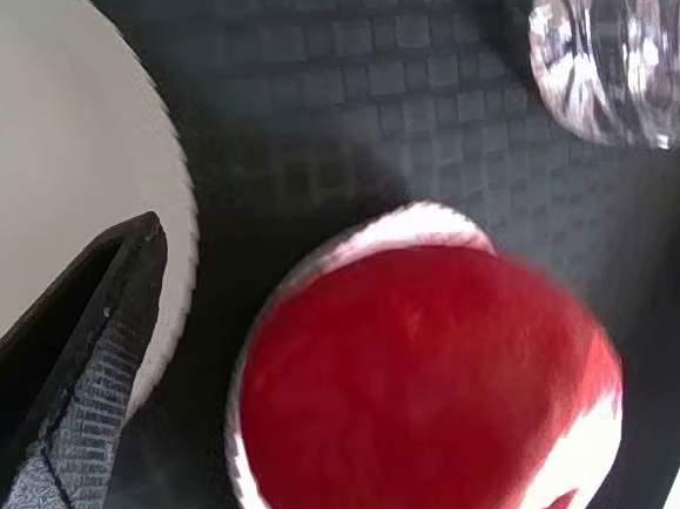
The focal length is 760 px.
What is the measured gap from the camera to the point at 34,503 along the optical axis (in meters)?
0.079

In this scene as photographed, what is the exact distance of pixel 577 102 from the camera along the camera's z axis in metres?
0.230

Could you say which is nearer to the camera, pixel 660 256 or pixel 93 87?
pixel 93 87

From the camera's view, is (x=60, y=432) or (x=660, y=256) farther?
(x=660, y=256)

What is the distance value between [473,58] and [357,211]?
0.061m

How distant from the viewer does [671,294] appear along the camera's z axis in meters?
0.318

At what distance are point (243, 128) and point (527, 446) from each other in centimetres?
9.7

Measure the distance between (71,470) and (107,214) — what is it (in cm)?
7.9

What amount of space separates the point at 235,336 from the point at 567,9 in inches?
5.27

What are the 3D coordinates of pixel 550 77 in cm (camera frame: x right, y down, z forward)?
(6.6, -5.5, 23.2)

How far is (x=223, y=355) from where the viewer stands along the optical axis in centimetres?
18.6

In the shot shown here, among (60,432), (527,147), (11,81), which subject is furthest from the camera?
(527,147)

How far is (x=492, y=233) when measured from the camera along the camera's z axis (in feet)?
0.782

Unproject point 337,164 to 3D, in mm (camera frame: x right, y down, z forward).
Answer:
(0, -23, 198)

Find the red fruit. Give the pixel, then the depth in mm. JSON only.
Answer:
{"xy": [424, 431], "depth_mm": 136}

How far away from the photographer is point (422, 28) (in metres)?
0.208

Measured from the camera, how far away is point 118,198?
158 mm

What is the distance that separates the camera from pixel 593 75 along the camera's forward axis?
0.720 feet
